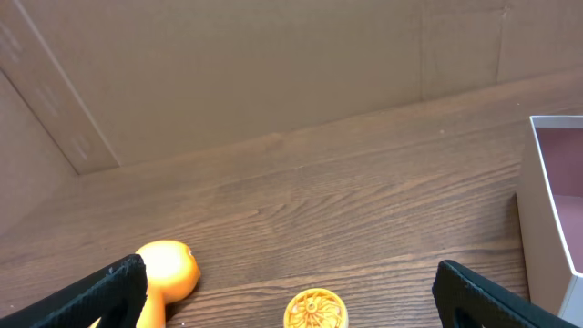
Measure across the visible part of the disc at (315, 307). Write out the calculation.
Physical span ≈ 4.8 cm
Endpoints: (286, 307), (345, 307)
Span in the image = 345 - 286 = 59 px
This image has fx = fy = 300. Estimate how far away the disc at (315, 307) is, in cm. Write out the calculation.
Depth = focal length · physical span / span in the image = 300 · 4.8 / 59 = 24.4 cm
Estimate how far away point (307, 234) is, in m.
0.345
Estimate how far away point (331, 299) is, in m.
0.241
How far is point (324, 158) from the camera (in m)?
0.481
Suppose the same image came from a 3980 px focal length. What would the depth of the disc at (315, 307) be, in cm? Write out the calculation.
Depth = focal length · physical span / span in the image = 3980 · 4.8 / 59 = 323.8 cm
